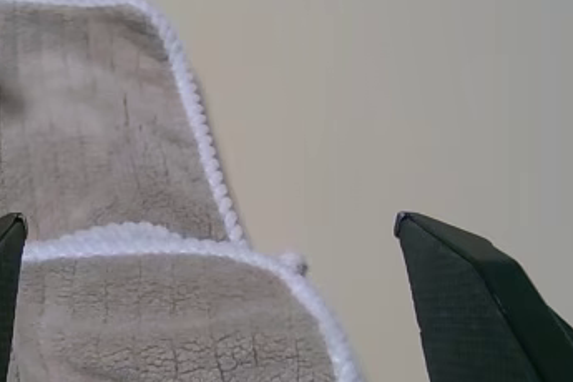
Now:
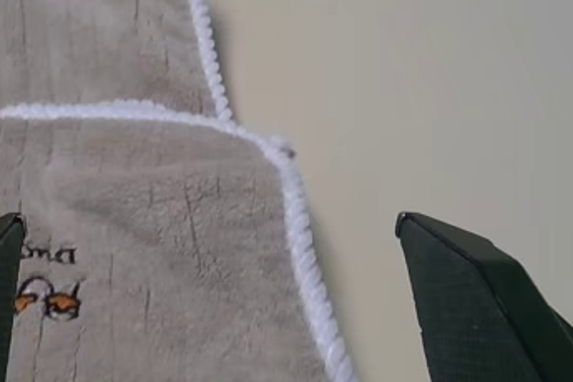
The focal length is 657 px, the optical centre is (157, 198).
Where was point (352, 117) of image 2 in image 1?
[332, 143]
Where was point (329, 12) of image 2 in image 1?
[313, 33]
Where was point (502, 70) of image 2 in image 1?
[483, 101]
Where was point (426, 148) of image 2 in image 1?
[403, 178]
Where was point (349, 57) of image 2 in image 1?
[331, 80]
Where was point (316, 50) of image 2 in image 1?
[298, 72]
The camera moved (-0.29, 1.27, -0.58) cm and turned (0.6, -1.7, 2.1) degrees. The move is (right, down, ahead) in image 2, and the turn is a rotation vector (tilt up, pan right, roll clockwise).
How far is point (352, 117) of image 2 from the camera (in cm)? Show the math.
Same point in image 1: (332, 143)
Lens distortion: small
With the camera's turn undone = (332, 143) rotated by (-0.6, 1.7, -2.1) degrees = (351, 143)
Disparity in y = 143 - 117 = 26 px
Pixels from centre = 143 - 198 = -55 px
Depth = (focal length * move down - pixels from centre * move ahead) / disparity = (657 * 1.27 - (-55) * (-0.58)) / 26 = (834.39 - 31.9) / 26 = 802.49 / 26 = 30.9 cm
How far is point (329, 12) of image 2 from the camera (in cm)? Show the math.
Same point in image 1: (313, 33)
Lens distortion: small
With the camera's turn undone = (313, 33) rotated by (-0.6, 1.7, -2.1) degrees = (327, 33)
Disparity in y = 33 - 12 = 21 px
Pixels from centre = 33 - 198 = -165 px
Depth = (focal length * move down - pixels from centre * move ahead) / disparity = (657 * 1.27 - (-165) * (-0.58)) / 21 = (834.39 - 95.7) / 21 = 738.69 / 21 = 35.2 cm
